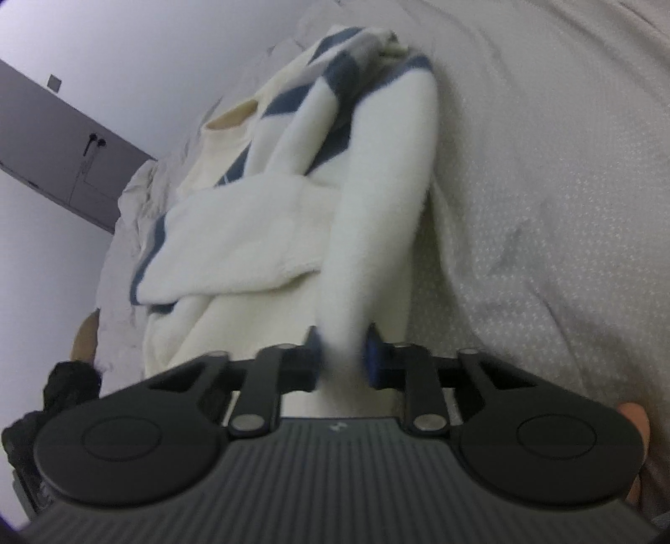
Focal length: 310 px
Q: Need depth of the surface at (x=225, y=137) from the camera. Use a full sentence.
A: Looking through the camera, the surface at (x=225, y=137) is about 47.6 cm away.
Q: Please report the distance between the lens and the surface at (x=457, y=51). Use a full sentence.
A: The surface at (x=457, y=51) has a depth from the camera of 24.8 cm.
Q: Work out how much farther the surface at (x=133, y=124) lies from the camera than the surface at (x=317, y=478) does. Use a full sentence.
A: From the viewpoint, the surface at (x=133, y=124) is farther than the surface at (x=317, y=478) by approximately 116.3 cm.
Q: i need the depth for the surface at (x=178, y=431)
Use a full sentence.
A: The distance between the lens and the surface at (x=178, y=431) is 5.0 cm.
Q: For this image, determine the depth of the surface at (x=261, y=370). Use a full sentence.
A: From the viewpoint of this photo, the surface at (x=261, y=370) is 8.2 cm away.
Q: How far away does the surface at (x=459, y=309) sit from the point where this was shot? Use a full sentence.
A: The range from the camera to the surface at (x=459, y=309) is 15.8 cm.
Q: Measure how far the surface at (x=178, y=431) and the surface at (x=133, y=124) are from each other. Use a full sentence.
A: The straight-line distance between the surface at (x=178, y=431) and the surface at (x=133, y=124) is 172.3 cm.
